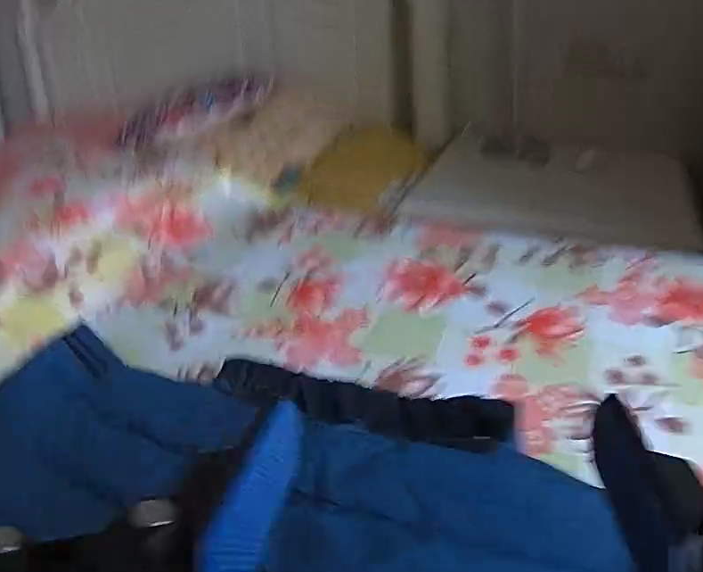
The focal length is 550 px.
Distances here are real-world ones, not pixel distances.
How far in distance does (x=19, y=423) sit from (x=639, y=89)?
46.07 inches

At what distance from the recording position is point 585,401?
0.336 m

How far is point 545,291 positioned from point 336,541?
285 mm

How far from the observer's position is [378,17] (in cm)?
111.8

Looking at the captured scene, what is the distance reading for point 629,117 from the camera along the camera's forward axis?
101.9 cm

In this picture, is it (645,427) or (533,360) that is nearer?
(645,427)

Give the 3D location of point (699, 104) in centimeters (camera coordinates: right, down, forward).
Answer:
(71.4, -38.1, 93.2)

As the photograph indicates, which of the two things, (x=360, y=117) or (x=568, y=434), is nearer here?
(x=568, y=434)

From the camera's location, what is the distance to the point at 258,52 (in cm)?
127.8

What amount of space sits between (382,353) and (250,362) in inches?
3.88

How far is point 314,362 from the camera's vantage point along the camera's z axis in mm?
403

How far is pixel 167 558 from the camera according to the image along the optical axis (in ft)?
0.238

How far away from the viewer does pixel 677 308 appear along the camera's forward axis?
39.7 centimetres

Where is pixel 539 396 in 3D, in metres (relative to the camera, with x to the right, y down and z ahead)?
(0.124, 0.075, 0.347)

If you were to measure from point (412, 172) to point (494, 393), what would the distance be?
2.604 ft

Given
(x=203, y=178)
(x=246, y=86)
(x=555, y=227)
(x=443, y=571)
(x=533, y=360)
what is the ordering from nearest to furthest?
(x=443, y=571) < (x=533, y=360) < (x=203, y=178) < (x=555, y=227) < (x=246, y=86)

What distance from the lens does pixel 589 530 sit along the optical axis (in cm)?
23.3

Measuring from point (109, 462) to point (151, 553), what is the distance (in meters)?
0.279

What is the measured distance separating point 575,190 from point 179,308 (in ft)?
2.404

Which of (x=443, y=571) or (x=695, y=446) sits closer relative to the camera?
(x=443, y=571)

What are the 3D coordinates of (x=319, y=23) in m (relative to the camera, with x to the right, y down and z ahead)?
(-0.092, -0.604, 1.178)

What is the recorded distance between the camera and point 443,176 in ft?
3.384

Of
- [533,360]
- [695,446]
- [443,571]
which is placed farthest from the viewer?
[533,360]
